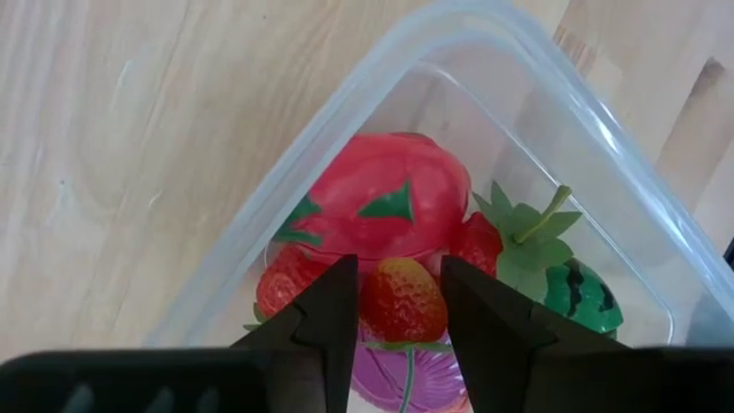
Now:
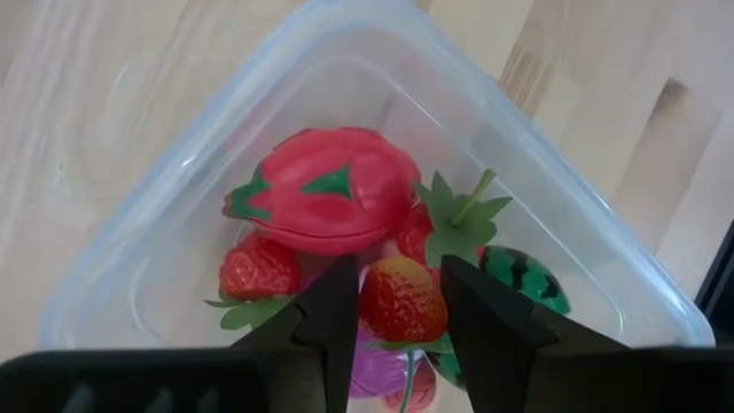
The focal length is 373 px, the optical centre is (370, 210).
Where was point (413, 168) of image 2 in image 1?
[465, 174]
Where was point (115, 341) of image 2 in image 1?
hidden
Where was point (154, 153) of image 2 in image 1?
[169, 161]
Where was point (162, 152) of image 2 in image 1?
[179, 160]
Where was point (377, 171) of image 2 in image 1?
[436, 187]
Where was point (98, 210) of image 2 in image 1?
[110, 229]
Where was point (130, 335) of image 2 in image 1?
hidden
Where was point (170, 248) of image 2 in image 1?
[194, 265]
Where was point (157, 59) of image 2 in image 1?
[166, 50]
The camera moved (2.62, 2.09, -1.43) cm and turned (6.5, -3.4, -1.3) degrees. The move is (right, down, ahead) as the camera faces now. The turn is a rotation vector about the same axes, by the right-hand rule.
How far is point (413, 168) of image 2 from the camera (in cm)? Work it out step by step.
Same point in image 1: (465, 174)
Lens distortion: small
Without the rotation = (465, 174) rotated by (-6.5, 3.4, 1.3) degrees = (489, 219)
Disparity in x = 489 - 413 = 76 px
Pixels from centre = 489 - 370 = 119 px
Depth = (focal length · move right - pixels from centre · move ahead) / disparity = (373 · 2.62 - 119 · (-1.43)) / 76 = (977.26 - (-170.17)) / 76 = 1147.43 / 76 = 15.1 cm
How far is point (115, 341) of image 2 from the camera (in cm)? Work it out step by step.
Same point in image 1: hidden, so can't triangulate
Depth by eye ≈ 16.3 cm
